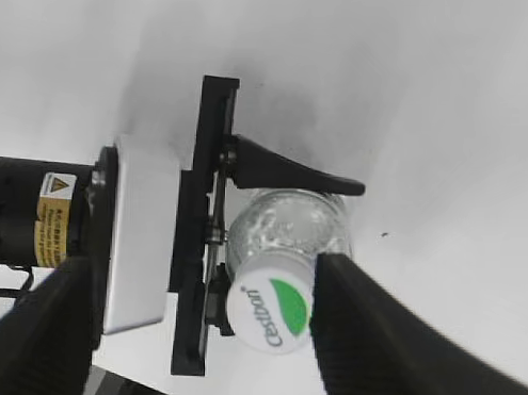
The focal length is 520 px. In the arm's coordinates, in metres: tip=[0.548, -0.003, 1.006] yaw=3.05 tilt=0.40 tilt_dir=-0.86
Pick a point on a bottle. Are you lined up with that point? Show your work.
Bottle: at (287, 229)
Where the gripper would land: (280, 197)
Error right in the picture: about 0.005 m
Error up in the picture: about -0.013 m
Picture right, in the arm's axes = (cos(yaw), sin(yaw)) = (cos(3.05), sin(3.05)) = (-0.996, 0.091)
Picture up, in the arm's axes = (-sin(yaw), cos(yaw)) = (-0.091, -0.996)
Move = error right * picture right + error up * picture up = 0.005 * (-0.996, 0.091) + (-0.013) * (-0.091, -0.996) = (-0.004, 0.013) m
Target = tip + move = (0.548, -0.003) + (-0.004, 0.013) = (0.544, 0.010) m
Length of the move = sqrt((-0.004)^2 + 0.013^2) = 0.014 m
Lined up (within 0.02 m)? 0.014 < 0.02, so yes
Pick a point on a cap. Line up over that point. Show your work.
Cap: at (272, 314)
Where the gripper would land: (280, 197)
Error right in the picture: about 0.007 m
Error up in the picture: about -0.026 m
Picture right, in the arm's axes = (cos(yaw), sin(yaw)) = (cos(3.05), sin(3.05)) = (-0.996, 0.091)
Picture up, in the arm's axes = (-sin(yaw), cos(yaw)) = (-0.091, -0.996)
Move = error right * picture right + error up * picture up = 0.007 * (-0.996, 0.091) + (-0.026) * (-0.091, -0.996) = (-0.005, 0.027) m
Target = tip + move = (0.548, -0.003) + (-0.005, 0.027) = (0.543, 0.024) m
Length of the move = sqrt((-0.005)^2 + 0.027^2) = 0.027 m
Lined up before moving (within 0.02 m)? 0.027 >= 0.02, so no
